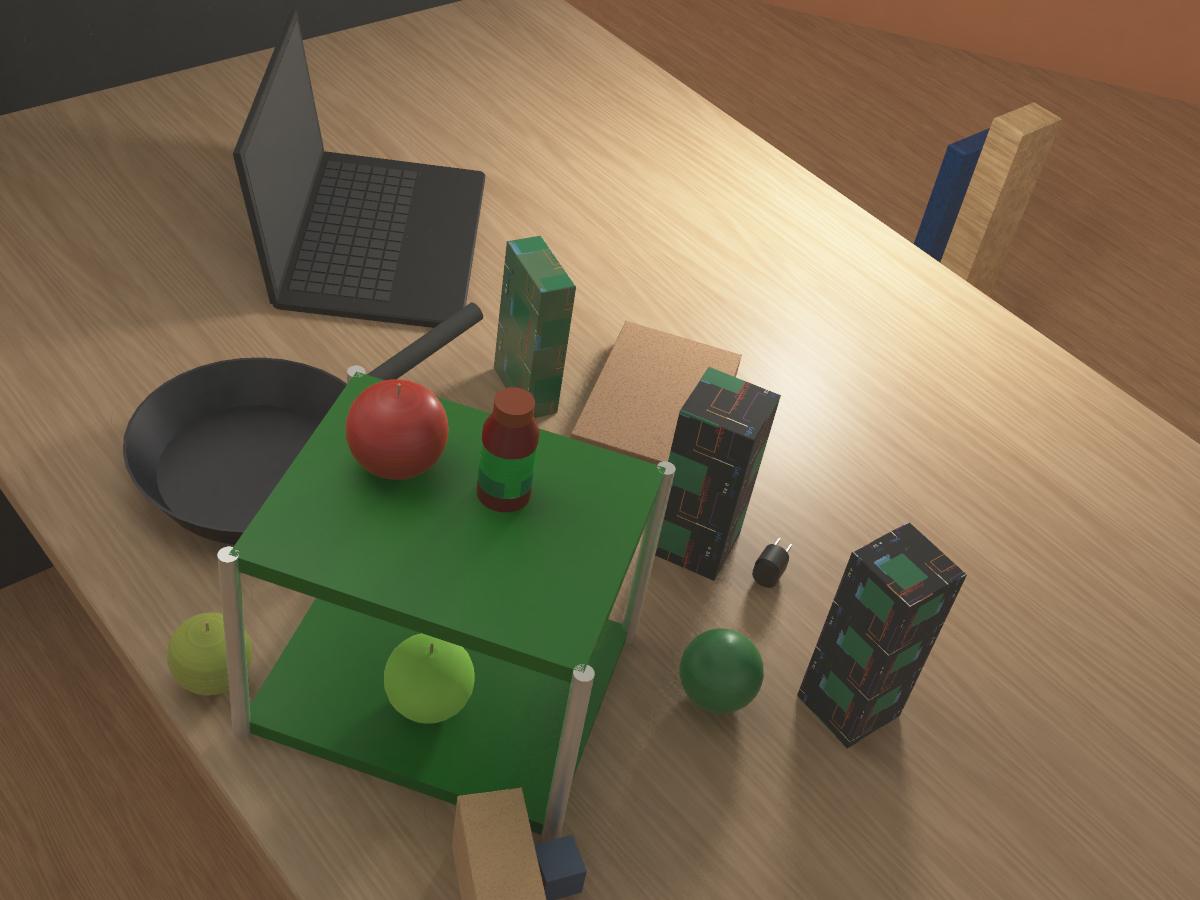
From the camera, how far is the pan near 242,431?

141 cm

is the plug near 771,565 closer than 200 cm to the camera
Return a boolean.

True

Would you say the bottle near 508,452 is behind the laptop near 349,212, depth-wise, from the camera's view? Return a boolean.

False

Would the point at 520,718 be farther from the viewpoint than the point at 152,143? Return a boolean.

False

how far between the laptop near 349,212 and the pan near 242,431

39 cm

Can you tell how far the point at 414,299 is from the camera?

158 cm

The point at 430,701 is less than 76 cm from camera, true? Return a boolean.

False

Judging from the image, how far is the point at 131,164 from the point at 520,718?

93 cm

